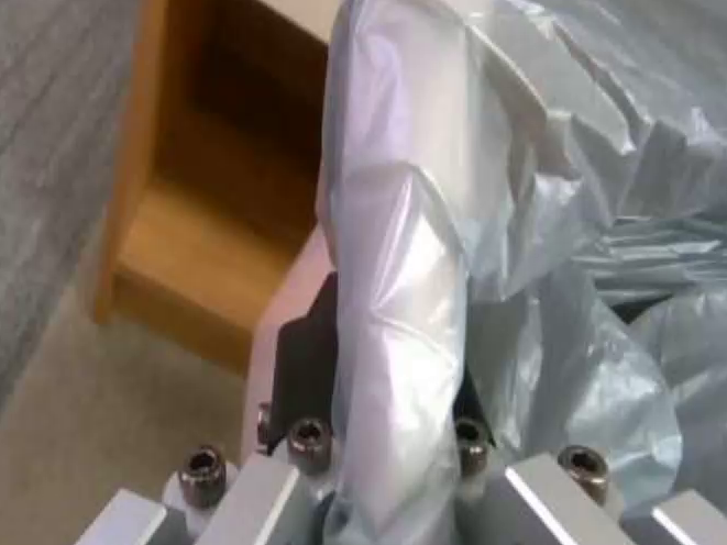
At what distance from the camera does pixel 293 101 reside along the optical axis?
2.117 feet

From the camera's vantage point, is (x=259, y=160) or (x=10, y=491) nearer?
(x=10, y=491)

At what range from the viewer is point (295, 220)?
54.5 centimetres

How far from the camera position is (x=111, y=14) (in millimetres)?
656

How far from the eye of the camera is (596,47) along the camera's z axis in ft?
0.412

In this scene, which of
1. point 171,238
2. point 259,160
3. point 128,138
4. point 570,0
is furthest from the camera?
point 259,160

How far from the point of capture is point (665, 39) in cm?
13.1

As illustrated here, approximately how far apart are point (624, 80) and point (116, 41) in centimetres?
64.9

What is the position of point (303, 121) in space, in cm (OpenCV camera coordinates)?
(-7.2, -13.3, 63.4)

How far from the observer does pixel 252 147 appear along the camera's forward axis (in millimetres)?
566

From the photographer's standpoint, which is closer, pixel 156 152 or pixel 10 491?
pixel 10 491

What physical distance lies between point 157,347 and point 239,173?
0.155 metres

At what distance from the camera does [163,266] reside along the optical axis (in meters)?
0.435

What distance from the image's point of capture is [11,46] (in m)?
0.550

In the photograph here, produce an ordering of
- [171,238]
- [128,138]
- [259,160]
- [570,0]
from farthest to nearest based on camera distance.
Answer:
[259,160] → [171,238] → [128,138] → [570,0]

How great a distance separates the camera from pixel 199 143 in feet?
1.735

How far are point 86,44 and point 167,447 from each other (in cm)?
39.2

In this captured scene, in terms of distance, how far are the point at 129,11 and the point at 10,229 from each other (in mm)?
321

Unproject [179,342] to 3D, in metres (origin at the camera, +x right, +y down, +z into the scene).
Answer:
(-0.167, 0.048, 0.474)

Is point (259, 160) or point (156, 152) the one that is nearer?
point (156, 152)

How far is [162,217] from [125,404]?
12.6 cm

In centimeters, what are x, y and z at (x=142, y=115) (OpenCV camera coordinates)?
(-14.8, -7.9, 34.9)
